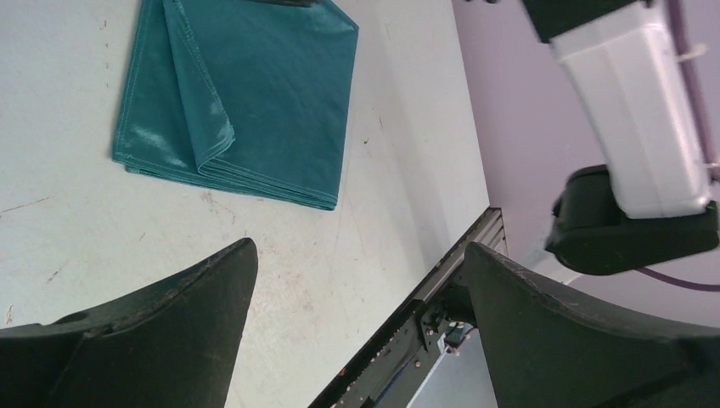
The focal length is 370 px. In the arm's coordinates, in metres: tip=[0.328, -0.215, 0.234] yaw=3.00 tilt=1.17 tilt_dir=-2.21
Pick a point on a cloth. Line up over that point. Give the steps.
Cloth: at (233, 118)
Where the gripper would land: (153, 239)
Gap right in the picture: about 0.067 m
Gap up in the picture: about 0.115 m
Picture right, in the arm's axes = (cos(yaw), sin(yaw)) = (cos(3.00), sin(3.00)) = (-0.990, 0.141)
Picture up, in the arm's axes = (-sin(yaw), cos(yaw)) = (-0.141, -0.990)
Move = gap right * picture right + gap up * picture up = 0.067 * (-0.990, 0.141) + 0.115 * (-0.141, -0.990) = (-0.083, -0.104) m
New position = tip + move = (0.328, -0.215) + (-0.083, -0.104) = (0.245, -0.319) m
Length of the move = sqrt((-0.083)^2 + (-0.104)^2) = 0.133 m
Lined up already (within 0.02 m)? 0.133 >= 0.02, so no
